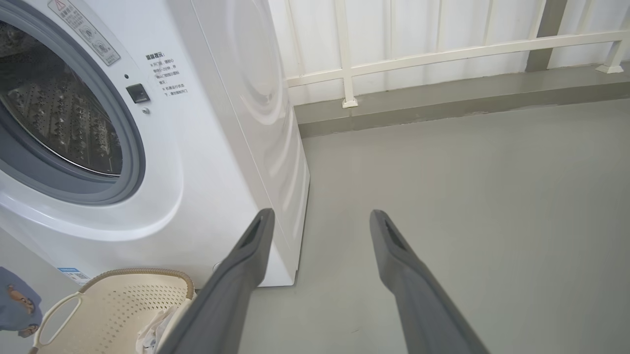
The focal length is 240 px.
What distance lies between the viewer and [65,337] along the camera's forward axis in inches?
17.05

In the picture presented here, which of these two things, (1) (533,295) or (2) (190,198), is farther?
(1) (533,295)

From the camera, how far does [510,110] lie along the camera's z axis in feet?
3.135

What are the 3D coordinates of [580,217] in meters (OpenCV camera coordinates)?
(0.604, 0.096, 0.528)

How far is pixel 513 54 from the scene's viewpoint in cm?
103.2

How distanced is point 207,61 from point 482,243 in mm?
624

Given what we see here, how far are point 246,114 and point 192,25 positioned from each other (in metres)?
0.137

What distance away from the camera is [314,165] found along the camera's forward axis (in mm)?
921

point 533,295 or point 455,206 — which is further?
point 455,206

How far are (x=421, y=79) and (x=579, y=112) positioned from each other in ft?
1.950

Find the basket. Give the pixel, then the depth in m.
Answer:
(142, 275), 0.495 m

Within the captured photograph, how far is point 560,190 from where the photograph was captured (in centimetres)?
60.0

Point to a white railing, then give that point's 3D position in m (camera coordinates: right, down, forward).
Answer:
[442, 54], at (0.520, -0.496, 0.981)

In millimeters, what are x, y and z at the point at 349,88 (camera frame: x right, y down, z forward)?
(153, -387, 1078)

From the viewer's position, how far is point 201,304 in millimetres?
61

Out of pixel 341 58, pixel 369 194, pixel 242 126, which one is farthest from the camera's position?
pixel 341 58

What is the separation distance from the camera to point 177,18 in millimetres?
239

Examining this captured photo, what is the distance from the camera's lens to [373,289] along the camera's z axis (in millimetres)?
501

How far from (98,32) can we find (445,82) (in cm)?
125.6
